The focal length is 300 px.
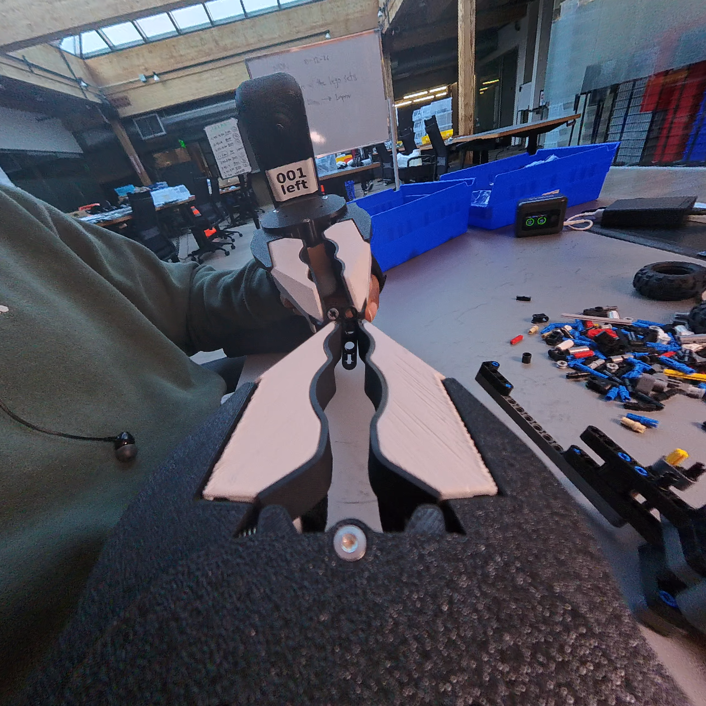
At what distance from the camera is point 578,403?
0.227 metres

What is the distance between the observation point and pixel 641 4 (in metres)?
3.288

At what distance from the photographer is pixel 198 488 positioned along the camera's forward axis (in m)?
0.064

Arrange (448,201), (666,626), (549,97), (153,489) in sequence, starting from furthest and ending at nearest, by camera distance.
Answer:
(549,97) > (448,201) > (666,626) > (153,489)

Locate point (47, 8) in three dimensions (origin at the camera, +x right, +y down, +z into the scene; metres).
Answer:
(-3.575, -4.031, 3.467)

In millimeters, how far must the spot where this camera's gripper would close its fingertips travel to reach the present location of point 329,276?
115

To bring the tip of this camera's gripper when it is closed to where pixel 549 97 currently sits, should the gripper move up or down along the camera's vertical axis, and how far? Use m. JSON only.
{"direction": "up", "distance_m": 4.043}

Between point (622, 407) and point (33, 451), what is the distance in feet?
1.261

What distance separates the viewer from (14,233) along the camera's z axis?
247 millimetres

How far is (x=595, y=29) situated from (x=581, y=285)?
603.3 cm

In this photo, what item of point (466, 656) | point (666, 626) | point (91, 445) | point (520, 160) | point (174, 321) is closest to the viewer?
point (466, 656)

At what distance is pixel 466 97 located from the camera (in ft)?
14.722

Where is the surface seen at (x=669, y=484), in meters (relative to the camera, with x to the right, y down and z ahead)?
(0.140, 0.058, 0.131)

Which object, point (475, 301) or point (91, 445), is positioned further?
point (475, 301)

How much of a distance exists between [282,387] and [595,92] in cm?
639.5

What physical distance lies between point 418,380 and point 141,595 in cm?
7.9

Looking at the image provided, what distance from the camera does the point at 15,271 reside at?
9.00 inches

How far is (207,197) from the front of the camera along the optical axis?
4.275 metres

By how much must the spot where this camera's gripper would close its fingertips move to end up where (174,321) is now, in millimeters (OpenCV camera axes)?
(-228, -26, 225)

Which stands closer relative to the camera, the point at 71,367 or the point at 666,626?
the point at 666,626

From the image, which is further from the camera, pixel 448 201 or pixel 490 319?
pixel 448 201

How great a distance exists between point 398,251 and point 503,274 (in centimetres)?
18.7

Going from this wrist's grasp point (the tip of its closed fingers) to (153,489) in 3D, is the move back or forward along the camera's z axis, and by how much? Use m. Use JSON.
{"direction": "back", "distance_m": 0.089}

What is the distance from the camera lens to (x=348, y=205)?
0.828 feet

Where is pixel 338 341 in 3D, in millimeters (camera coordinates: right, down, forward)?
(-6, -5, 127)

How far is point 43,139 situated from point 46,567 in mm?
7817

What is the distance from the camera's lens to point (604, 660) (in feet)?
0.131
